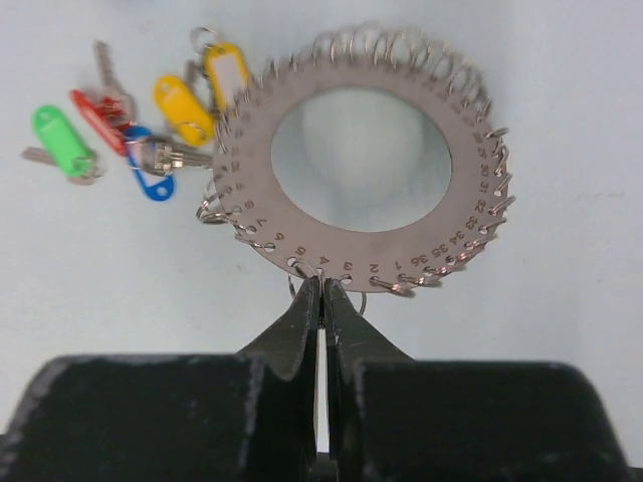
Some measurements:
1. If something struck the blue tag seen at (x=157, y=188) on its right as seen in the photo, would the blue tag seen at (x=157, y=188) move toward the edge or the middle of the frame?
The edge.
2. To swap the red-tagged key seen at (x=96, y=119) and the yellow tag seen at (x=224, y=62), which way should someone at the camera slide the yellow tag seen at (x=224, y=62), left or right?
Left.
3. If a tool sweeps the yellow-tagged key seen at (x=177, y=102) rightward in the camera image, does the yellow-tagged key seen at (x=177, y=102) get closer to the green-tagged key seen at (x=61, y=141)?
No.
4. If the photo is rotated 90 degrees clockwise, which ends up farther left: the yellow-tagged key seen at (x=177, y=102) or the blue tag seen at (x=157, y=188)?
The blue tag.
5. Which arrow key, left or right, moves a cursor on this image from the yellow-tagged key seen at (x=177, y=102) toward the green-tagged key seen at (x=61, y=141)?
Left.
